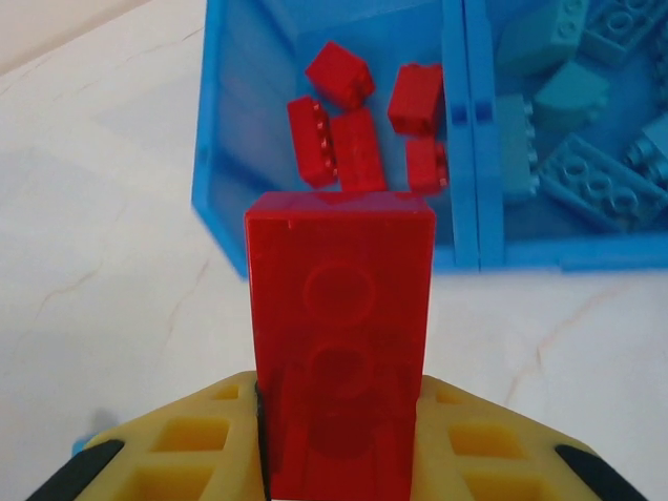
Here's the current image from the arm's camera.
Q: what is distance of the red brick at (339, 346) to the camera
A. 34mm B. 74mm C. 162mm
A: B
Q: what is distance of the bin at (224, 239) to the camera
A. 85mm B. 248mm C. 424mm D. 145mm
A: B
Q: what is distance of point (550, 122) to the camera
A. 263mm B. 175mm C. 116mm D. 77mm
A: A
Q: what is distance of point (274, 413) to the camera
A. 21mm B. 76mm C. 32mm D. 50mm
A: B
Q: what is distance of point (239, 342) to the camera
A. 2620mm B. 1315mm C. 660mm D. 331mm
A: D
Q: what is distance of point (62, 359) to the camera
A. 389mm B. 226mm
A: A
